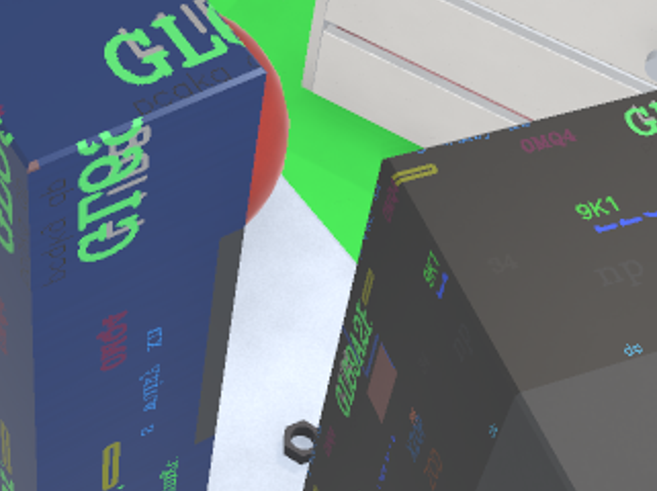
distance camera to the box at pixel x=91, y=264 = 26.9 cm
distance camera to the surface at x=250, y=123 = 26.5 cm
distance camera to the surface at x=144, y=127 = 24.7 cm
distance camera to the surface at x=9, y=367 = 30.0 cm
